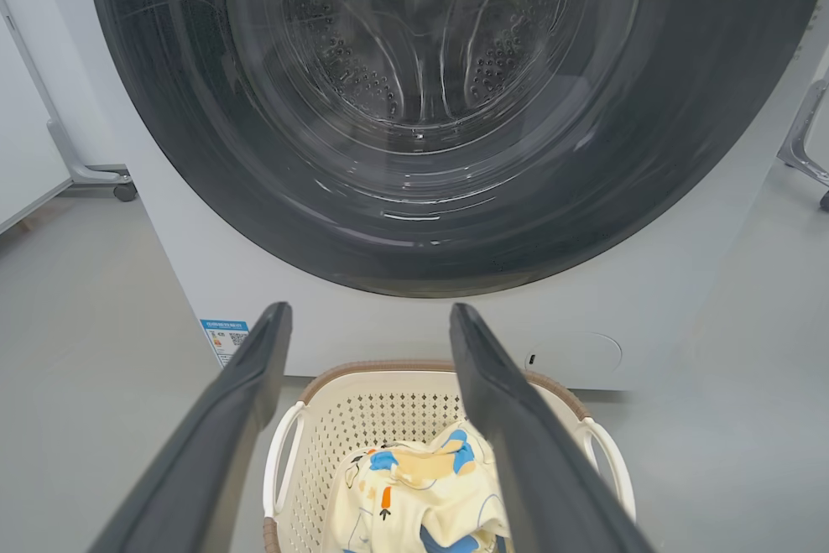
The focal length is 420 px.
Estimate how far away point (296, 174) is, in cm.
37.8
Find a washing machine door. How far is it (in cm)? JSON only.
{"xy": [421, 130], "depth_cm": 38.1}
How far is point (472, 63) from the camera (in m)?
0.34
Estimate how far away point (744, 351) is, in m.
0.58
